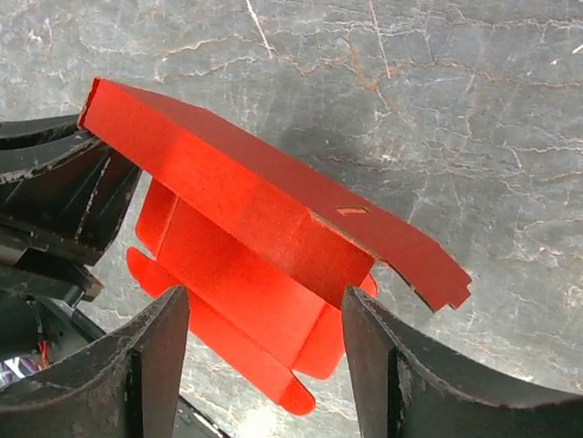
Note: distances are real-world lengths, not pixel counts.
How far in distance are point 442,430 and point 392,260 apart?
3.63 inches

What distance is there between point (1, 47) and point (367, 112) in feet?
1.344

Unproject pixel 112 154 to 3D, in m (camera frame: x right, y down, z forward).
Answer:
(-0.086, -0.031, 0.222)

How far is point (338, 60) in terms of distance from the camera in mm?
318

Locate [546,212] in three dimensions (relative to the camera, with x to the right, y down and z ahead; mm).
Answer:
(144, -3, 269)

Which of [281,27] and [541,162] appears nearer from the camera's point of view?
[541,162]

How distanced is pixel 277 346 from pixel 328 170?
130 mm

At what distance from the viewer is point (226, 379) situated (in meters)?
0.376

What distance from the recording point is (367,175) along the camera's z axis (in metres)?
0.314

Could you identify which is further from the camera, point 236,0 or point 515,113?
point 236,0

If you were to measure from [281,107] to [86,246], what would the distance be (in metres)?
0.177

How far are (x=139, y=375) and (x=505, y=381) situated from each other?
66mm

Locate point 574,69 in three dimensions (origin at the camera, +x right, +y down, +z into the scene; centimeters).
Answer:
(15.2, -8.0, 26.0)

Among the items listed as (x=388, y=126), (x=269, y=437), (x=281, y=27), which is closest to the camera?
(x=388, y=126)

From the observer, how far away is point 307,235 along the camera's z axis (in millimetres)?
158

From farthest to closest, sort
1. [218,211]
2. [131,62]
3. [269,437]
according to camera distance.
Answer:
1. [131,62]
2. [269,437]
3. [218,211]

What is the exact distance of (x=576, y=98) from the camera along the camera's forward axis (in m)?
0.260

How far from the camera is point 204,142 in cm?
17.8

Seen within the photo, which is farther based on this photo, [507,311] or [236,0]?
[236,0]

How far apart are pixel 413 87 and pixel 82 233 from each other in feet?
0.698

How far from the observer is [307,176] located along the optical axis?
20.4cm

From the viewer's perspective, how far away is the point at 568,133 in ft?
0.861

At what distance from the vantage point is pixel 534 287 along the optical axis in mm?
273
